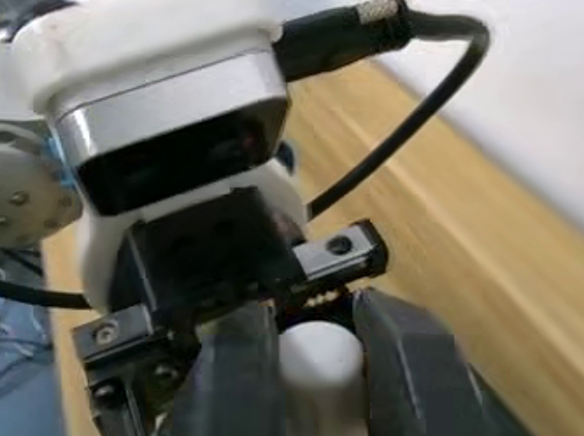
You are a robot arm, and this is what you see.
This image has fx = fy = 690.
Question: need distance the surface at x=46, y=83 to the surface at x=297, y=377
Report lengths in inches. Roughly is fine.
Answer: 3 in

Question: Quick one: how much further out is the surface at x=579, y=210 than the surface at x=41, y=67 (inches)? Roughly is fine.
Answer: 12 in

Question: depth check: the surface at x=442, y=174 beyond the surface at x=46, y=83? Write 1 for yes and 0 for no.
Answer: 1

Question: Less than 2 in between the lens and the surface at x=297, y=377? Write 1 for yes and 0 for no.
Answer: 0

